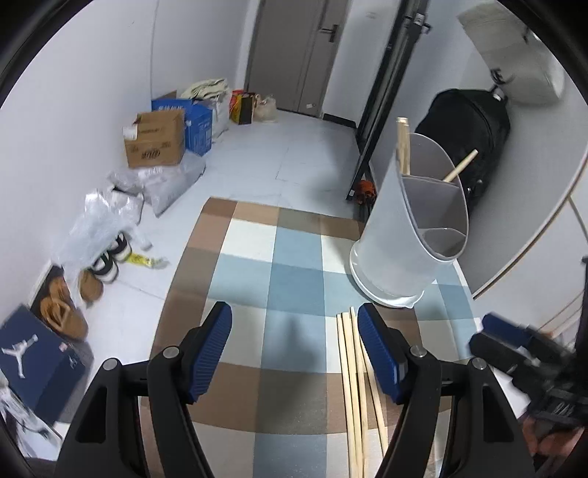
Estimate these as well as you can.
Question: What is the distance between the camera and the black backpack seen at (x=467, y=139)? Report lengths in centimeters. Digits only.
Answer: 29.4

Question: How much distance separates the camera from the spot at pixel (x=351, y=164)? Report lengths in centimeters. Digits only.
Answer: 145.6

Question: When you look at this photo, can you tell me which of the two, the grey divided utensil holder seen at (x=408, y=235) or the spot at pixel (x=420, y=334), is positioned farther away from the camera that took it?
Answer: spot at pixel (x=420, y=334)

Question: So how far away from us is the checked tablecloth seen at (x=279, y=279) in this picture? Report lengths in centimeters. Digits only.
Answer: 25.4

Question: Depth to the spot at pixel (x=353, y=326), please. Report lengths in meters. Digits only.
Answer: 0.231

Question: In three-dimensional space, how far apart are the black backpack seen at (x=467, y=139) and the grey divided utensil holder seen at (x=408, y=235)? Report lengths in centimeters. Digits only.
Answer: 32.2

